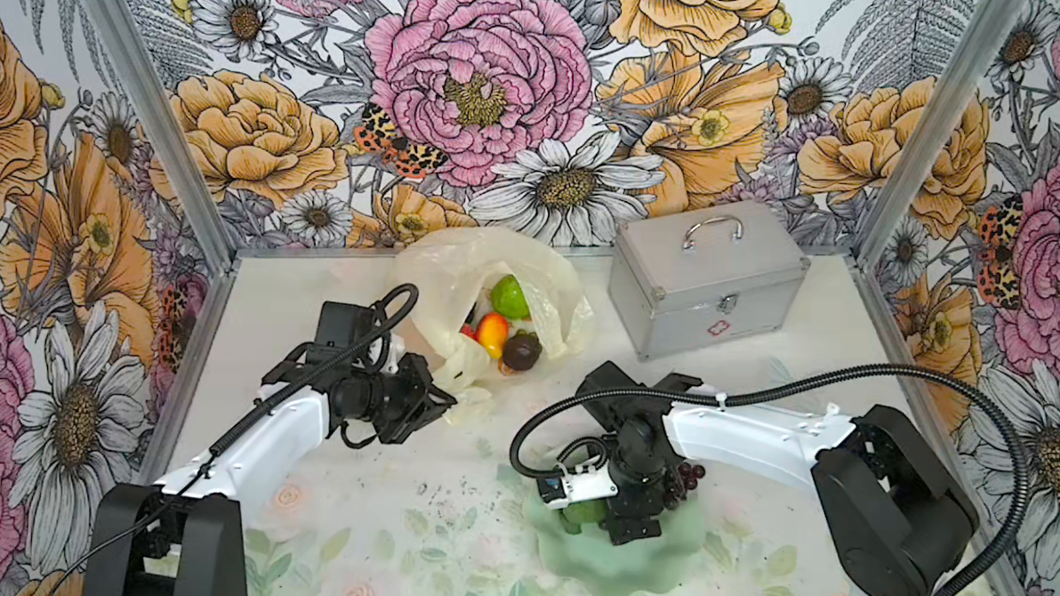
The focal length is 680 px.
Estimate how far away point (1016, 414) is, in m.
0.92
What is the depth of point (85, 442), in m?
0.88
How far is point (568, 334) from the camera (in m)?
1.03
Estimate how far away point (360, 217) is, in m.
1.23
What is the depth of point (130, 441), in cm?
99.3
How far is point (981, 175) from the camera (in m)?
0.99
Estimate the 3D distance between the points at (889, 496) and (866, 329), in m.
0.74
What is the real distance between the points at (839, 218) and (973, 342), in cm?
34.0
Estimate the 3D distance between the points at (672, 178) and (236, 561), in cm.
93.5
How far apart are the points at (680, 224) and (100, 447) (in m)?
0.88
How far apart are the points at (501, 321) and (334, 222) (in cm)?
39.0
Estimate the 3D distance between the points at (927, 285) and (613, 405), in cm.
68.8
